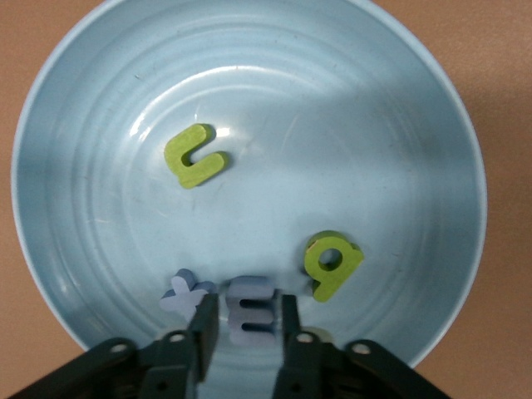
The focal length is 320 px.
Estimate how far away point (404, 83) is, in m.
0.12
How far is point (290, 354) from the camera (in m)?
0.11
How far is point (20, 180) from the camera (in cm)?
13.9
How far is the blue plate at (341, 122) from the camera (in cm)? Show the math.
Physical span: about 19.0 cm
Edges: (13, 162), (486, 188)
Apparent span = sqrt((486 - 13)^2 + (188 - 162)^2) = 474 px
Distance = focal length * physical span / apparent span = 320 * 19.0 / 474 = 12.8 cm
